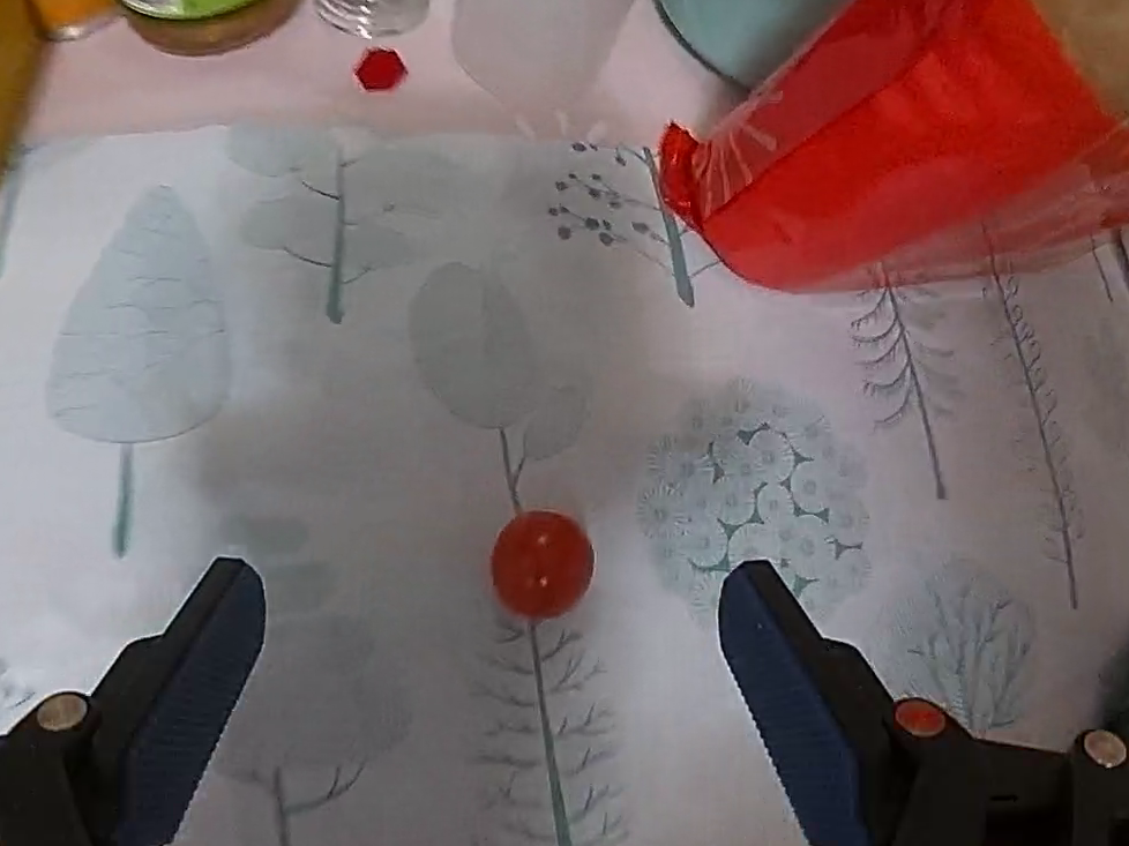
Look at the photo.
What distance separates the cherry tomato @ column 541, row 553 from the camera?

approx. 174 mm

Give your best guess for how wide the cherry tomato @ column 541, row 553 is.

approx. 26 mm

